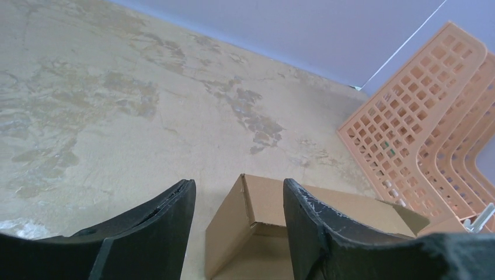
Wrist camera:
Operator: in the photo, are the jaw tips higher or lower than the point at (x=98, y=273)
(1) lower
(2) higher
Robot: 2
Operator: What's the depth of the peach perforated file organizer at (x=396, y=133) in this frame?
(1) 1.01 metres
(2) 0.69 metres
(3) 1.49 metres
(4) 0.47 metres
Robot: 4
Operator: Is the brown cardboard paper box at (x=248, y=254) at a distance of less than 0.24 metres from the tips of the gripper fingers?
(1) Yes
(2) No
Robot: 1
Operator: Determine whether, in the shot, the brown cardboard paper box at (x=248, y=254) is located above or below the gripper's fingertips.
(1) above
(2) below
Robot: 2
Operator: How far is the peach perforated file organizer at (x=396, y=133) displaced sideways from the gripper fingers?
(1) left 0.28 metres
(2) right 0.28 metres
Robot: 2
